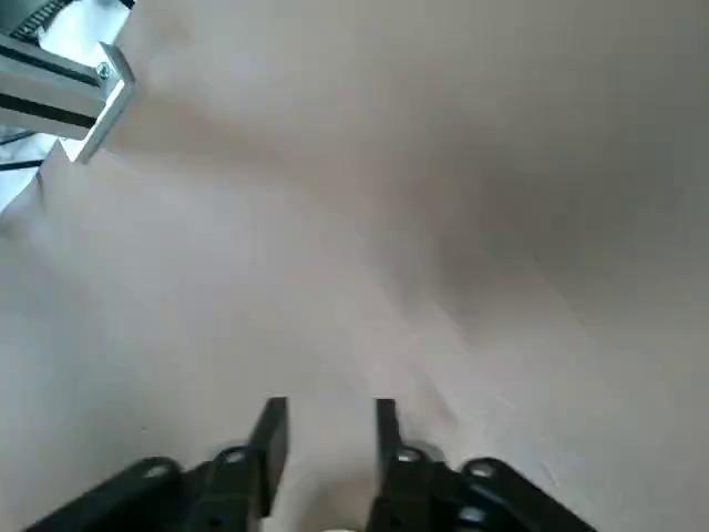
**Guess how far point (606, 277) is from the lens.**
17.3 centimetres

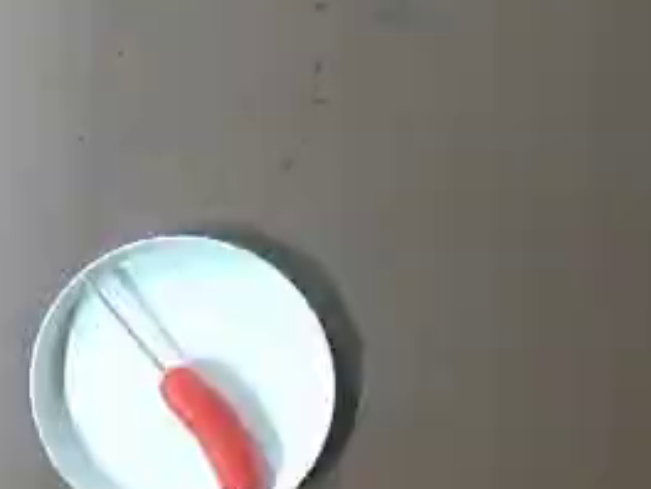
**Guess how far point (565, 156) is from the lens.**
57.9 centimetres

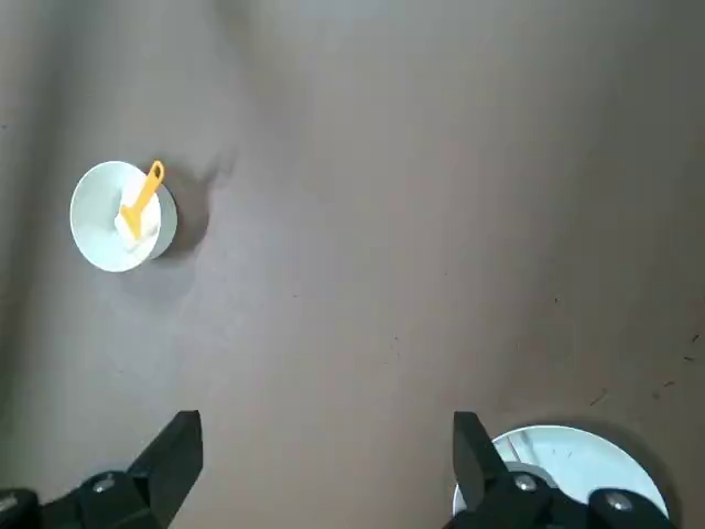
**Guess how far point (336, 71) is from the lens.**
43.6 centimetres

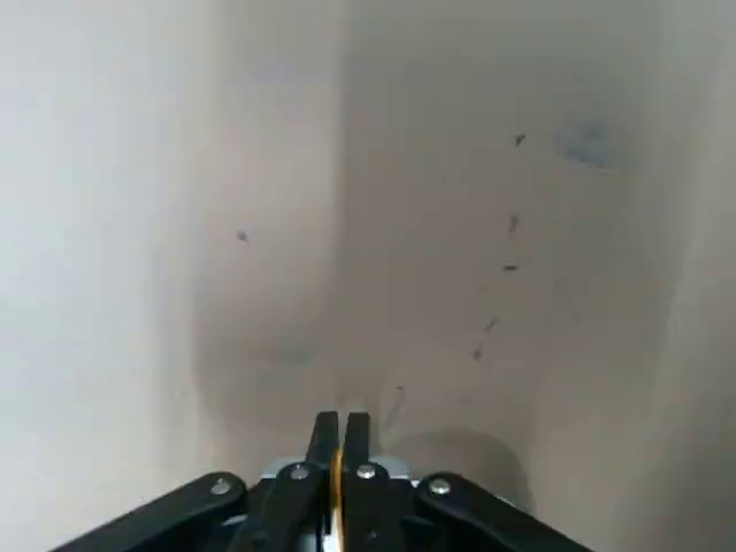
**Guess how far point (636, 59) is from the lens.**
20.9 centimetres

